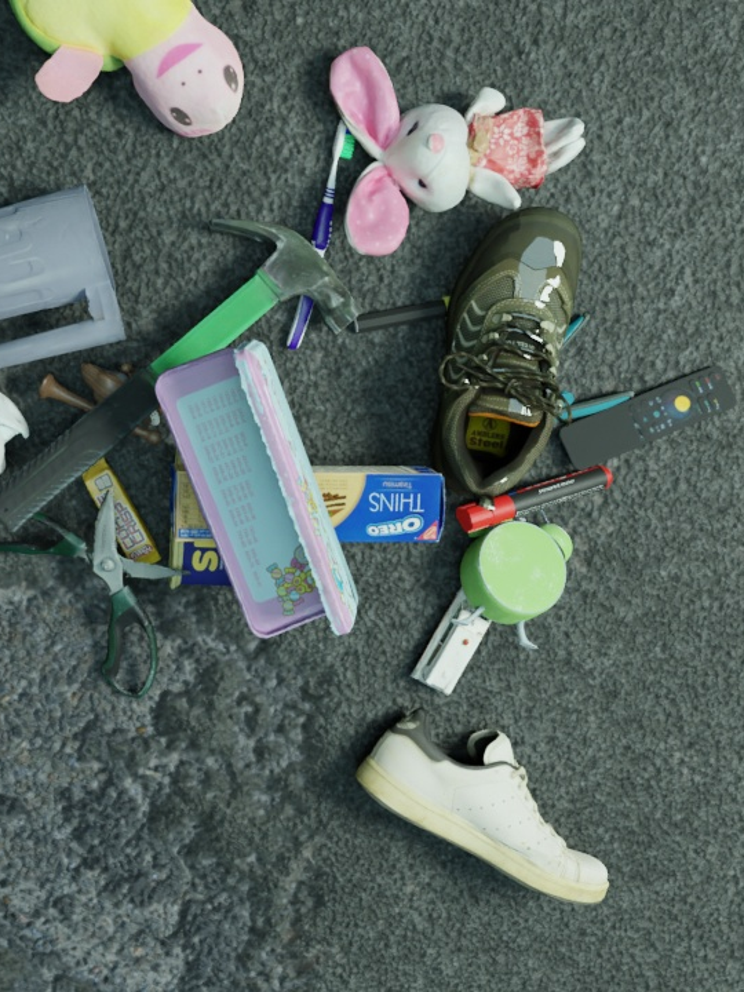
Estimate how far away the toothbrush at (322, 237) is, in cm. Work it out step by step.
Edges: (347, 131), (294, 351)
Real size across the line of sight ≈ 18.0 cm
Size in the image = sqrt((347 - 294)^2 + (351 - 131)^2) = 226 px
Focal length ≈ 1260 px
Distance = focal length * real size / size in the image = 1260 * 18.0 / 226 = 100.4 cm
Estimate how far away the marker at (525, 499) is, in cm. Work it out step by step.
Edges: (458, 523), (612, 471)
Real size across the line of sight ≈ 13.4 cm
Size in the image = sqrt((612 - 458)^2 + (523 - 471)^2) = 163 px
Distance = focal length * real size / size in the image = 1260 * 13.4 / 163 = 103.6 cm
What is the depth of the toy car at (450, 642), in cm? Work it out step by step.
Edges: (474, 607), (428, 687)
Real size across the line of sight ≈ 7.8 cm
Size in the image = sqrt((474 - 428)^2 + (687 - 607)^2) = 92 px
Distance = focal length * real size / size in the image = 1260 * 7.8 / 92 = 106.8 cm
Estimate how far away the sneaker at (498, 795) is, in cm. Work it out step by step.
Edges: (366, 755), (608, 888)
Real size across the line of sight ≈ 23.8 cm
Size in the image = sqrt((608 - 366)^2 + (888 - 755)^2) = 276 px
Distance = focal length * real size / size in the image = 1260 * 23.8 / 276 = 108.7 cm
